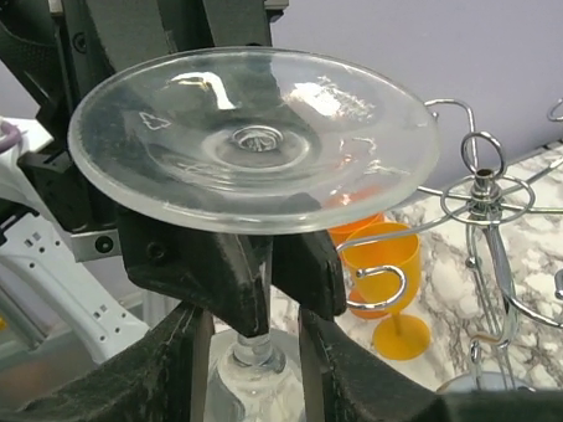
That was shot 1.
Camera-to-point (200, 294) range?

13.0 cm

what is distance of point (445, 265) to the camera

71.5 cm

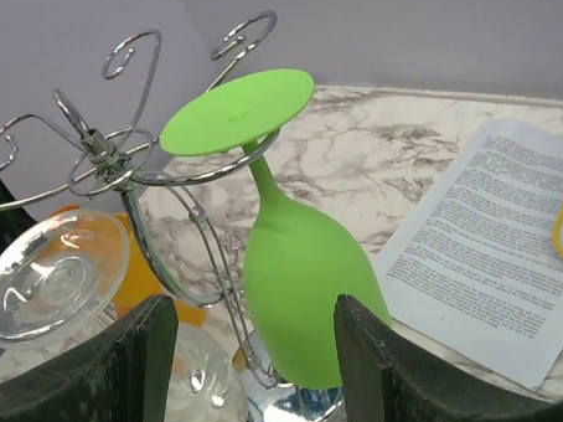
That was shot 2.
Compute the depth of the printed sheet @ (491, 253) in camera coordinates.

51.1 cm

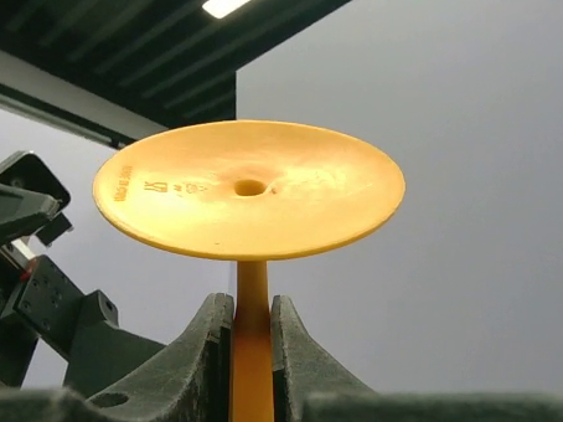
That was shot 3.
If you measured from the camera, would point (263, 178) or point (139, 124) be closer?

point (263, 178)

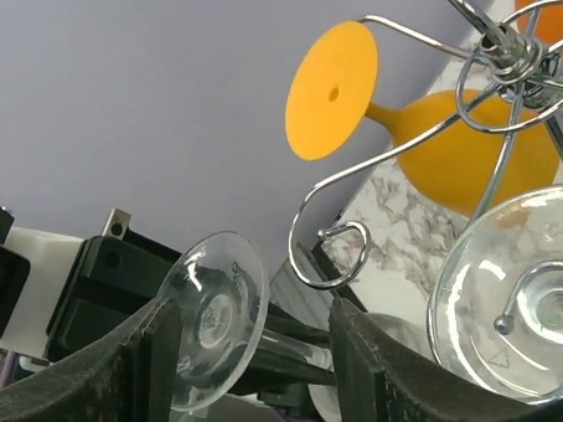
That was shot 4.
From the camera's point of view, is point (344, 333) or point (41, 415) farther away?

point (344, 333)

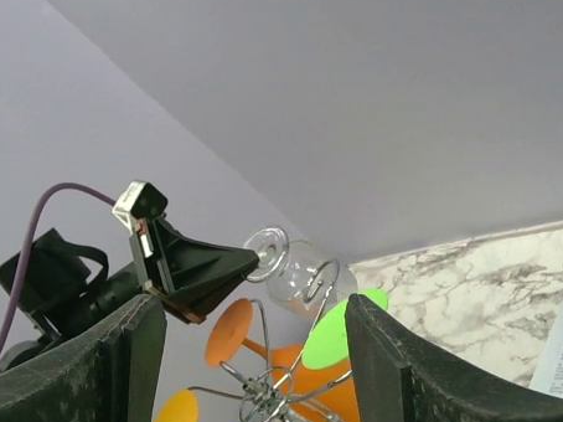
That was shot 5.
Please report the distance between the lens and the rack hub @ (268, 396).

37.2 cm

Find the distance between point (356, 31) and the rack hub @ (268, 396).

46.9 cm

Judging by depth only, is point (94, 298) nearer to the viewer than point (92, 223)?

yep

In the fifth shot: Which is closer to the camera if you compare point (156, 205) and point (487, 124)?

point (156, 205)

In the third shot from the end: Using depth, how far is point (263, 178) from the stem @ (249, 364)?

4.8 cm

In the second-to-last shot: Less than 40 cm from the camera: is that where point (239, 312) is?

yep

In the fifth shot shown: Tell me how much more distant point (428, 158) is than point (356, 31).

11.6 cm

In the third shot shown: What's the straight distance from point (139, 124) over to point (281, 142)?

305.8 cm

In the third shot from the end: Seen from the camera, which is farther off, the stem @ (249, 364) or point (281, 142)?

point (281, 142)

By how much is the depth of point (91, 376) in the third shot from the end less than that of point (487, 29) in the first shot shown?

53.9 cm

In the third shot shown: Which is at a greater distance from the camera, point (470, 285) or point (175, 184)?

point (470, 285)

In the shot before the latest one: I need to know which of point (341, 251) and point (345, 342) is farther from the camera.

point (341, 251)

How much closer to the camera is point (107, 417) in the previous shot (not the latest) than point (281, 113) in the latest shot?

73.3 cm

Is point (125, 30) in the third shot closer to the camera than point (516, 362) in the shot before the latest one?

nope

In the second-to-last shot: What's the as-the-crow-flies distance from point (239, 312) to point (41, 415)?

11.0 cm

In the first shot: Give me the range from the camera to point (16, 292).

79.3 cm

